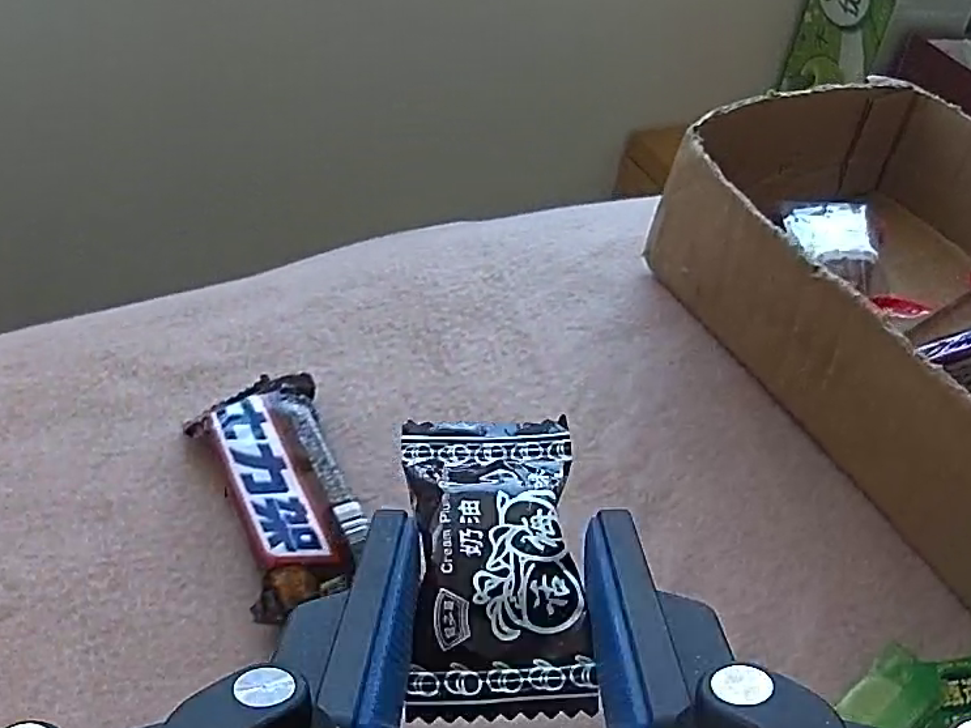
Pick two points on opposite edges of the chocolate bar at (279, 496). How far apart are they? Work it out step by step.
True size ≈ 2.9 cm
Endpoints: (236, 511), (343, 475)
Size in the image = √((343 - 236)² + (511 - 475)²) = 113 px
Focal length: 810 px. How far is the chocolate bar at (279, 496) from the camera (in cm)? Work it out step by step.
Depth = focal length · true size / size in the image = 810 · 2.9 / 113 = 20.8 cm
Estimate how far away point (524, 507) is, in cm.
12.0
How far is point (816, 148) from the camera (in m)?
0.325
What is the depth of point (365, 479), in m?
0.222
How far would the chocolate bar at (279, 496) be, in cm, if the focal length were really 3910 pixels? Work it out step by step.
Depth = focal length · true size / size in the image = 3910 · 2.9 / 113 = 100.3 cm
